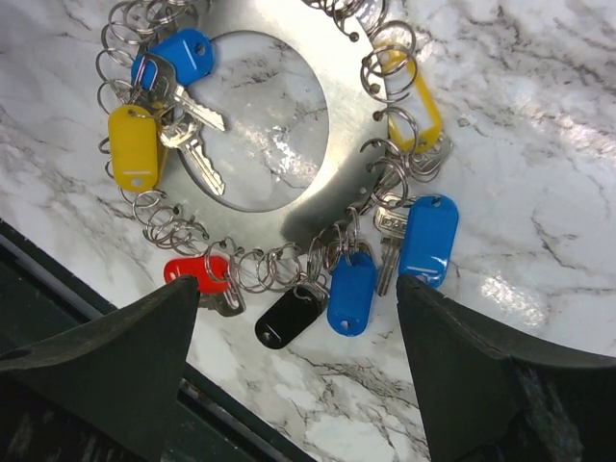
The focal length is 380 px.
If a person described the red key at <180, 267> as being to the left of the black tag at <298, 308> here, did they make an error? Answer: no
Pulling a string tight with the red key at <180, 267> as the anchor and the blue key at <433, 216> as the far end, which way does it stretch in the image, right or left? Answer: right
If this shot were printed on clear film and looked at from the back, would the black tag at <298, 308> appear on the left or right of the blue key at <433, 216>? Answer: right
Which side should I shove the yellow tag at <138, 159> from, left or right, so it slides out of the frame across the more distant side edge? Answer: left
If a hand at the photo's centre reaches for the yellow tag at <138, 159>, does it go left or right? Answer: left
